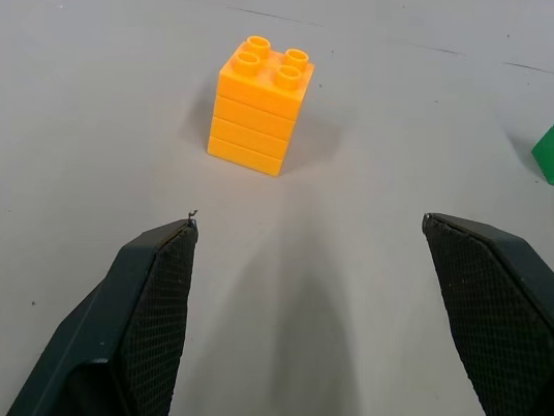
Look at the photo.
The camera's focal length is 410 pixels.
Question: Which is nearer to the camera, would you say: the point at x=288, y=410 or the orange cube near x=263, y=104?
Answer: The point at x=288, y=410

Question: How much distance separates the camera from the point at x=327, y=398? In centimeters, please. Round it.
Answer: 11 cm

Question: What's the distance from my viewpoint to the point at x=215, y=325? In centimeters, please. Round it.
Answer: 12 cm

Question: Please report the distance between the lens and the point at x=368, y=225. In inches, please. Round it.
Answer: 7 in

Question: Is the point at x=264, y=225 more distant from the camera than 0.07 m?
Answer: Yep

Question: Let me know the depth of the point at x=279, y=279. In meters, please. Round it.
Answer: 0.14 m

